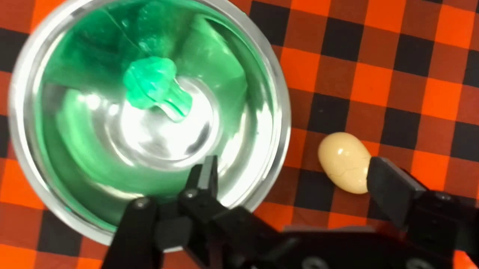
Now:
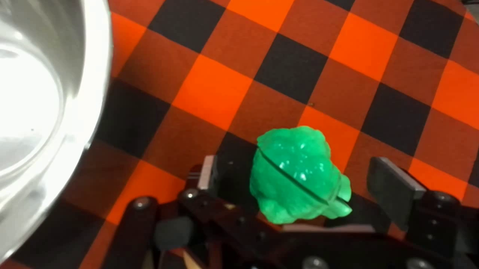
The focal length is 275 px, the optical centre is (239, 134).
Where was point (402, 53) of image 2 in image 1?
[413, 9]
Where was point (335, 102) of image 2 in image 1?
[376, 56]
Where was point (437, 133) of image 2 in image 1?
[442, 59]
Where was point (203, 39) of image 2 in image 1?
[283, 37]
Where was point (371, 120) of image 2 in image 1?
[399, 62]
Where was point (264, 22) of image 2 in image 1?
[318, 13]
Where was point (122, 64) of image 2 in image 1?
hidden
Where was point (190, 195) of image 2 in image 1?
on the gripper
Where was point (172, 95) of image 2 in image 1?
hidden
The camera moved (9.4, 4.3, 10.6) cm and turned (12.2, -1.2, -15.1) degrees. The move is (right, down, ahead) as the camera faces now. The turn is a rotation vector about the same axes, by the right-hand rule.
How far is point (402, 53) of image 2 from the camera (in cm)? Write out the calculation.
Same point in image 1: (413, 9)
Lens distortion: small
Corrected for the turn = (413, 9) rotated by (-12.2, 1.2, 15.1) degrees = (430, 119)
Shift in y = 119 - 53 = 66 px
Pixels from centre = 119 - 134 = -15 px
Depth = (focal length · move down - pixels from centre · move ahead) / shift = (275 · 4.3 - (-15) · 10.6) / 66 = (1182.5 - (-159)) / 66 = 1341.5 / 66 = 20.3 cm
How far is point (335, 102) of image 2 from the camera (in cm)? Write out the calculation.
Same point in image 1: (376, 56)
Lens distortion: small
Corrected for the turn = (376, 56) rotated by (-12.2, 1.2, 15.1) degrees = (388, 154)
Shift in x = 388 - 335 = 53 px
Pixels from centre = 388 - 239 = 149 px
Depth = (focal length · move right - pixels from centre · move ahead) / shift = (275 · 9.4 - 149 · 10.6) / 53 = (2585 - 1579.4) / 53 = 1005.6 / 53 = 19.0 cm
